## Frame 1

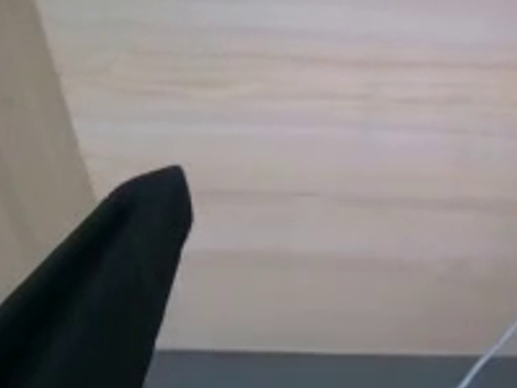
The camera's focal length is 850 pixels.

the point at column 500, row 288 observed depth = 1146 millimetres.
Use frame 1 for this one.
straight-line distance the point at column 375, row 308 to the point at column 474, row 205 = 243 millimetres.
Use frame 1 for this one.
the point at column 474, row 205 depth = 1048 millimetres.
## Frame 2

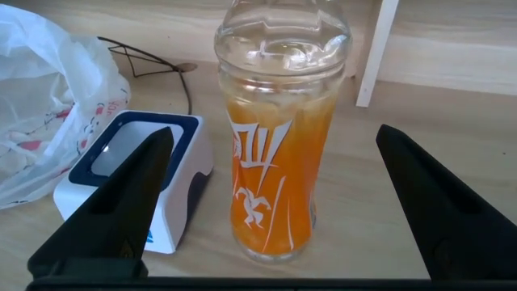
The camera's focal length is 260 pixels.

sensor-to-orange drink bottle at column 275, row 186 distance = 153 millimetres.
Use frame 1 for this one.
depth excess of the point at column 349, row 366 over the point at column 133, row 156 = 193 millimetres.
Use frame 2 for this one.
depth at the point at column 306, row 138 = 132 millimetres.
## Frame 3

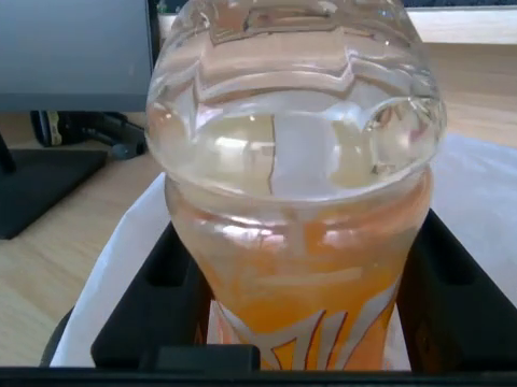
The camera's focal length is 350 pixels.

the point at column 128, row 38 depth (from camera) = 307 millimetres.
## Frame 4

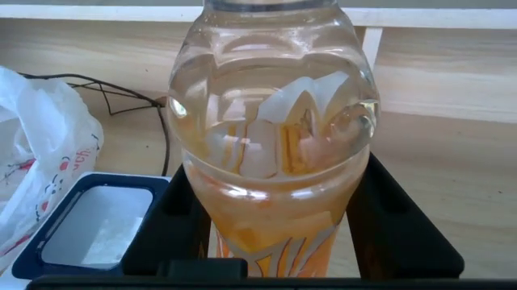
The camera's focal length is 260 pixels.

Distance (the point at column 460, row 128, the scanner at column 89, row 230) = 484 millimetres.
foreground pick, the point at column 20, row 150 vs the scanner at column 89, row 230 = The scanner at column 89, row 230.
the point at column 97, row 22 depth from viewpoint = 492 millimetres.
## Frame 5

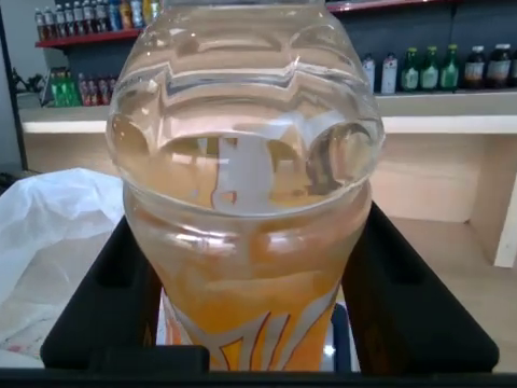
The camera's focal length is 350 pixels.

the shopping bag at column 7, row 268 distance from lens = 400 millimetres.
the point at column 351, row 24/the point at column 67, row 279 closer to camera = The point at column 67, row 279.
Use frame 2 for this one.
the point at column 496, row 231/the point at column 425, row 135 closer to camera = The point at column 496, row 231.
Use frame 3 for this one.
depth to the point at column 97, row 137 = 520 millimetres.
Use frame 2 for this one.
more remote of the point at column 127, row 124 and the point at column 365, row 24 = The point at column 365, row 24.
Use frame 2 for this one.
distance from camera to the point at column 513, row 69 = 390 millimetres.
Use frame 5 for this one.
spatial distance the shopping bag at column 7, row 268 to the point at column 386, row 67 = 1735 millimetres.
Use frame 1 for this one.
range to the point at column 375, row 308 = 1213 millimetres.
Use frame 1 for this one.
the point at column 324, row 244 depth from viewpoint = 1136 millimetres.
